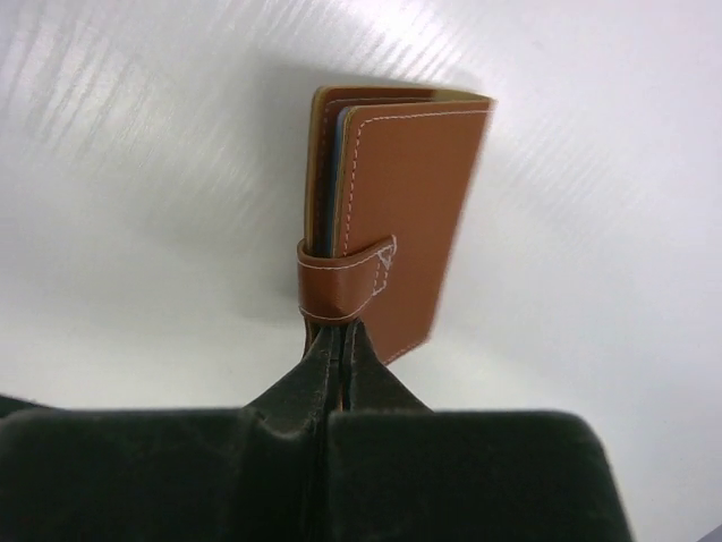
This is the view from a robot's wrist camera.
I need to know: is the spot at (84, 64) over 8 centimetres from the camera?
yes

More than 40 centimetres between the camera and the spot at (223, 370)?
no

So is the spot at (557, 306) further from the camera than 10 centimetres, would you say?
yes

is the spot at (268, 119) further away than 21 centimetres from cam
no

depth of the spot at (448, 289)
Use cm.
21.1 centimetres

